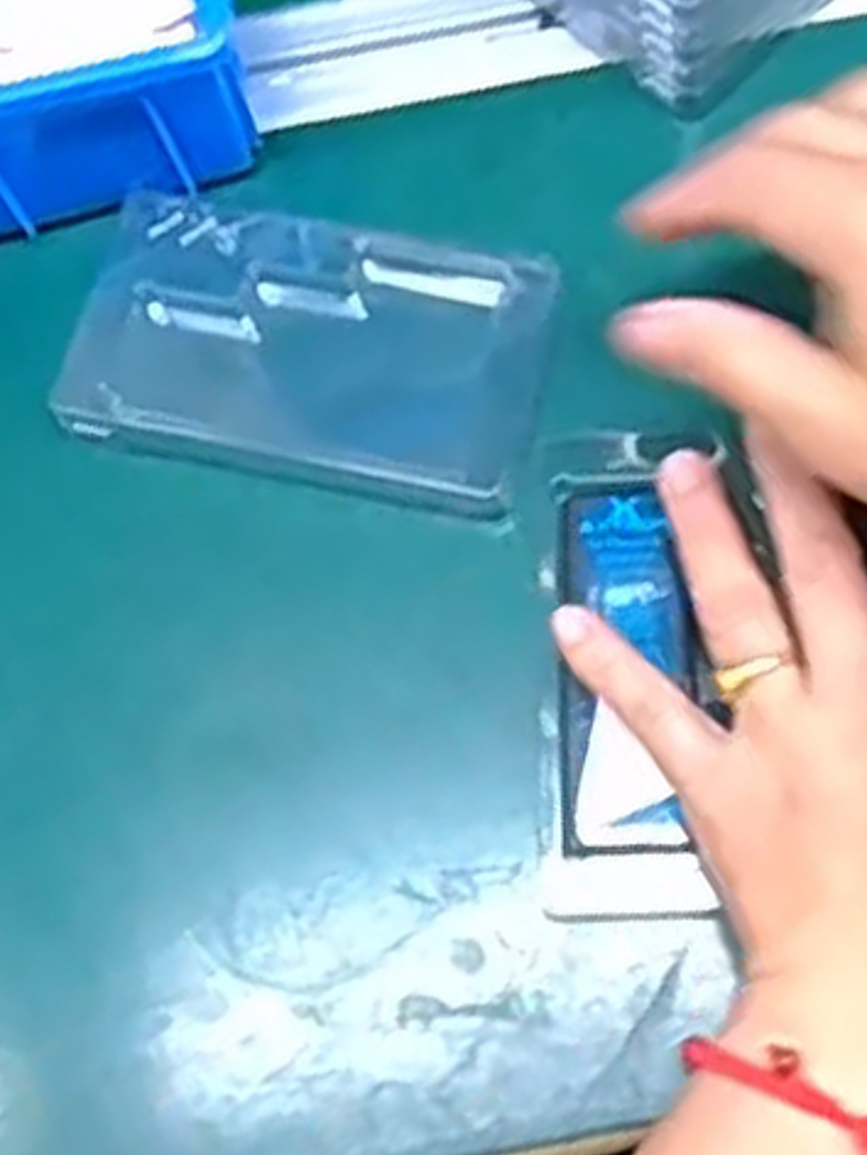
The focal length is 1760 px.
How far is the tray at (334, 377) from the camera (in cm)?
49.0
